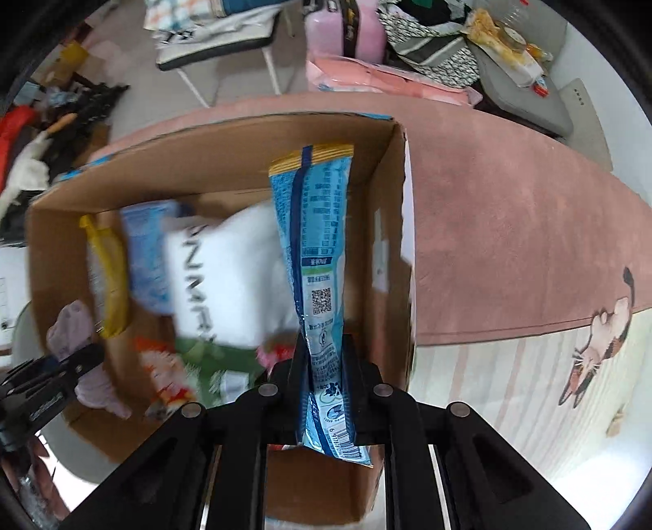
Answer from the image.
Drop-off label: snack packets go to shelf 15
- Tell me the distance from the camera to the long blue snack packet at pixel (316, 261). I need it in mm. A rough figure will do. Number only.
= 102
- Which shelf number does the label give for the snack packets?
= The label says they go to shelf 15.
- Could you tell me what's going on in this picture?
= A black gripper holds a long blue packet above an open cardboard box of assorted packets, on a table with a pinkish cover in a cluttered room.
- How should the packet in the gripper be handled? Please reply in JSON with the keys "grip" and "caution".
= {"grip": "gentle but secure", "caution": "avoid squeezing hard, so the wrapper doesn't burst or the contents get crushed"}
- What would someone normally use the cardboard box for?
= Storing or carrying things
